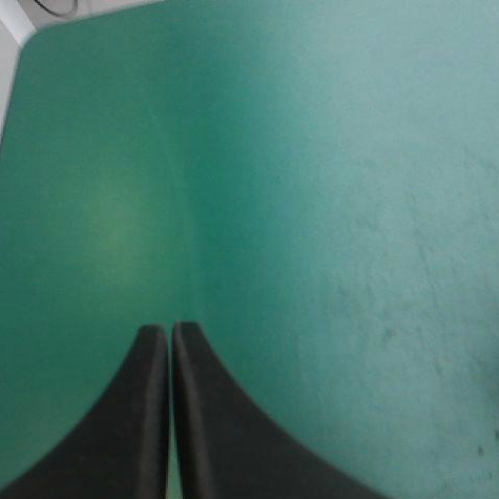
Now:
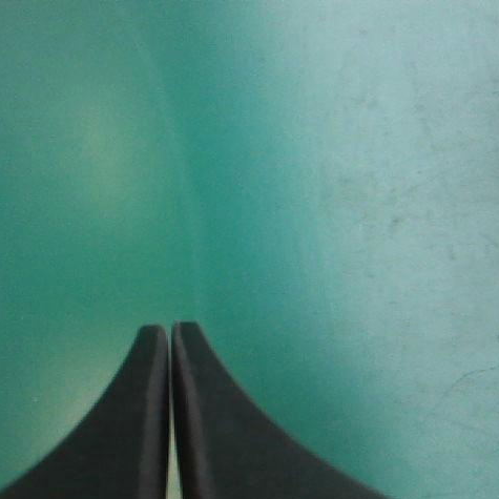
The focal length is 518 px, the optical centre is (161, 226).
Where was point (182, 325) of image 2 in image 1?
on the gripper
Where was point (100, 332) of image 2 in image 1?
hidden
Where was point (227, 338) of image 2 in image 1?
hidden
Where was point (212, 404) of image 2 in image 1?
on the gripper
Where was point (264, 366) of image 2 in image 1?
hidden
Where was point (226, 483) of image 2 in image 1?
on the gripper
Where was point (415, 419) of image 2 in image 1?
out of view
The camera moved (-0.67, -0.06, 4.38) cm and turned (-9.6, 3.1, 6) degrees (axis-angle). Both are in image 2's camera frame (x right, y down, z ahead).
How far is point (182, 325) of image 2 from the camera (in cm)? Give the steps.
Match in image 1: it moves with the camera, so can't triangulate
Estimated depth ≈ 11.3 cm
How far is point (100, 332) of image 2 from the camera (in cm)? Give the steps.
Match in image 1: hidden, so can't triangulate
Estimated depth ≈ 33.7 cm
